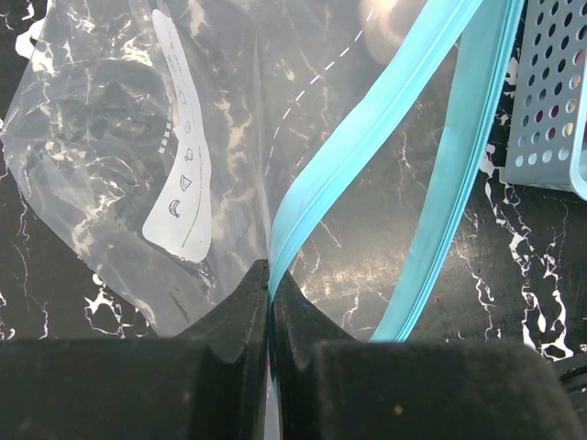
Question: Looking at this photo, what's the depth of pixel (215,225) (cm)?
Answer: 31.0 centimetres

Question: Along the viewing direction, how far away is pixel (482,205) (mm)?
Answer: 325 millimetres

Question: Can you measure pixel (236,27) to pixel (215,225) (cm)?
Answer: 15.4 centimetres

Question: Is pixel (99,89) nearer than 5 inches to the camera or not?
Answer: no

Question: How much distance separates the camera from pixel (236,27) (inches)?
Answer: 11.9 inches

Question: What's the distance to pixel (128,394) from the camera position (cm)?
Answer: 3.0 centimetres

